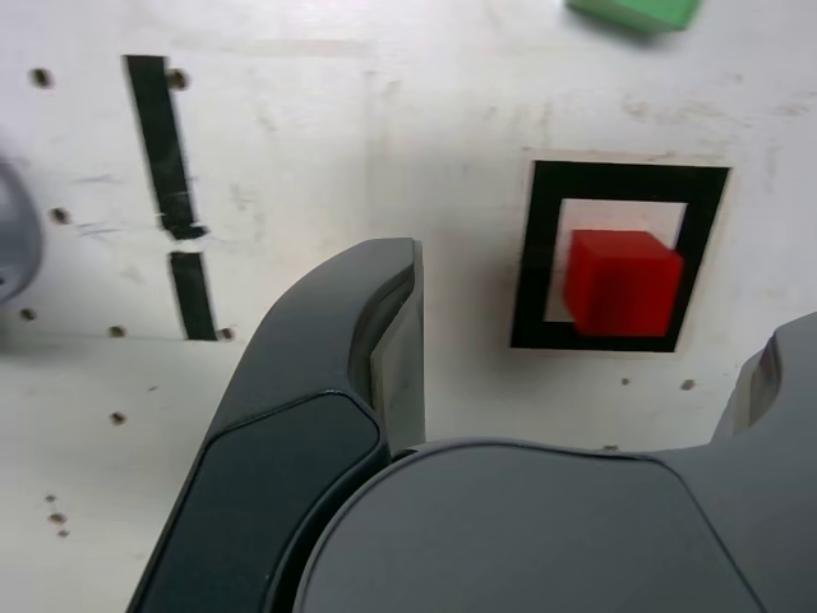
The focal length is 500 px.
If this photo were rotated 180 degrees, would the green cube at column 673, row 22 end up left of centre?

yes

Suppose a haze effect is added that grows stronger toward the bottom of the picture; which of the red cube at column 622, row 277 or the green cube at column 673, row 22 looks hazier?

the red cube

